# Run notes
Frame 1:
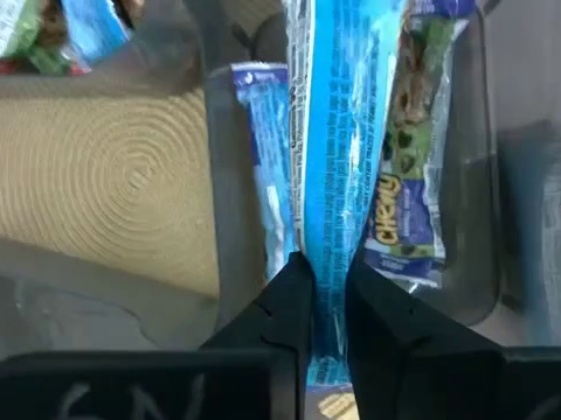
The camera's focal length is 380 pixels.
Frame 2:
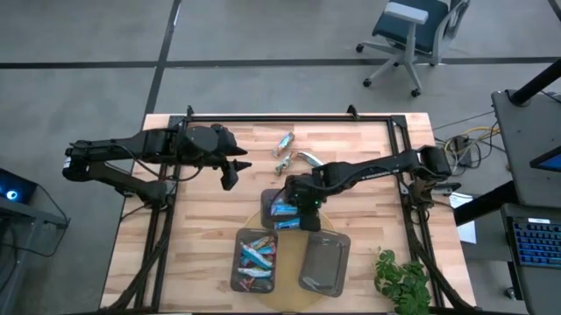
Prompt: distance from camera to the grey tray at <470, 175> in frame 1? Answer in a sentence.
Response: The z-distance from the camera to the grey tray at <470, 175> in frame 1 is 18.7 cm.

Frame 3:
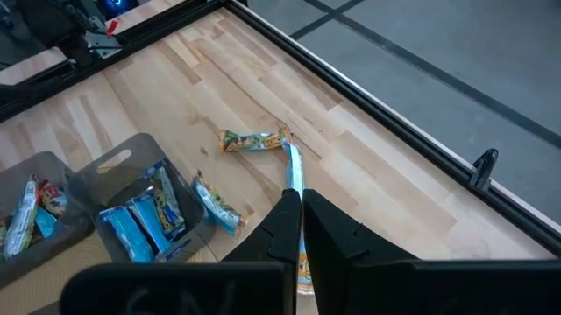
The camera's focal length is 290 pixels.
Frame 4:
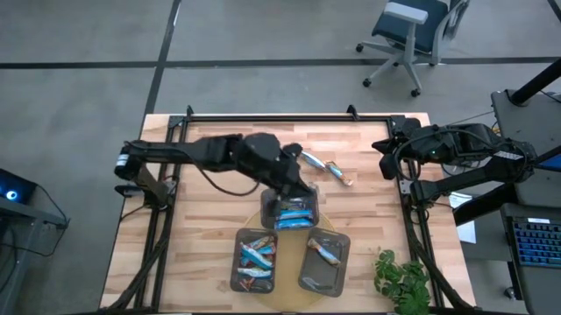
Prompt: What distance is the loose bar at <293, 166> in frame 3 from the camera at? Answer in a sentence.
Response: As far as I can tell, the loose bar at <293, 166> in frame 3 is 45.0 cm from the camera.

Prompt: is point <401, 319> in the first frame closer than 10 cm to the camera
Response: Yes.

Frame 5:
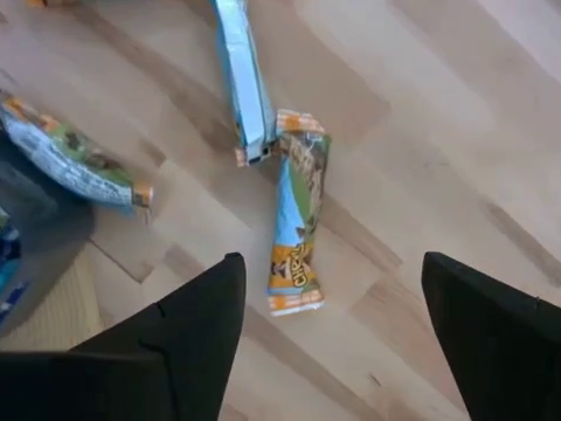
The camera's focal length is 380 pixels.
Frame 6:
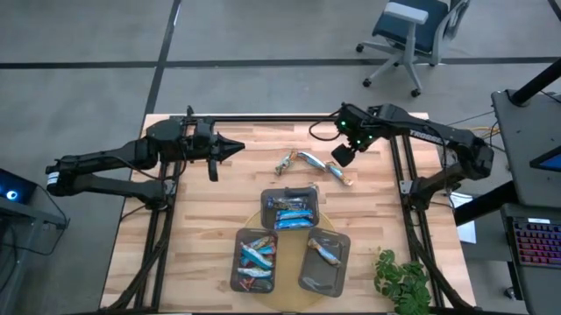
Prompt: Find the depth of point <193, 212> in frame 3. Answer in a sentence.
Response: Point <193, 212> in frame 3 appears at a camera distance of 44.0 cm.

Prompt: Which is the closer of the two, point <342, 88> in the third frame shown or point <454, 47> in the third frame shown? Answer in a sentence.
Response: Between point <342, 88> in the third frame shown and point <454, 47> in the third frame shown, the lens is nearest to point <342, 88> in the third frame shown.

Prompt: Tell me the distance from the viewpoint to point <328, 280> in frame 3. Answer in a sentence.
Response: The camera is separated from point <328, 280> in frame 3 by 7.4 cm.

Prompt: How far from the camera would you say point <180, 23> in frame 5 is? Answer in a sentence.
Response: Point <180, 23> in frame 5 has a depth from the camera of 26.4 cm.

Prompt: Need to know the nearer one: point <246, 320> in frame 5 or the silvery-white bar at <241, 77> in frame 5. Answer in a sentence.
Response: Of the silvery-white bar at <241, 77> in frame 5 and point <246, 320> in frame 5, the one nearer the lens is the silvery-white bar at <241, 77> in frame 5.

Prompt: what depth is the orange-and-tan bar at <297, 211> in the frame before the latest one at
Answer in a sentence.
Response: The camera is separated from the orange-and-tan bar at <297, 211> in the frame before the latest one by 24.7 cm.

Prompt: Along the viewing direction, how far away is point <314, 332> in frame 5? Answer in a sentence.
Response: Along the camera's viewing axis, point <314, 332> in frame 5 is 28.3 cm out.

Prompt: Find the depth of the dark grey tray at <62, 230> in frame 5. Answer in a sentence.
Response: The photo places the dark grey tray at <62, 230> in frame 5 at a depth of 25.4 cm.

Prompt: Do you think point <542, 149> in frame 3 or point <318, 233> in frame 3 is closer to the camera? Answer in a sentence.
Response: From the camera's viewpoint, the closer of point <542, 149> in frame 3 and point <318, 233> in frame 3 is point <318, 233> in frame 3.

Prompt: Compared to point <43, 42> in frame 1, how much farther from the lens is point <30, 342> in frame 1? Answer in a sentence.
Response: Relative to the camera, point <30, 342> in frame 1 is deeper than point <43, 42> in frame 1 by 4.3 cm.

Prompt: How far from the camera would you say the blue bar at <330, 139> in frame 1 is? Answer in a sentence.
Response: From the lens, the blue bar at <330, 139> in frame 1 is about 9.5 cm away.

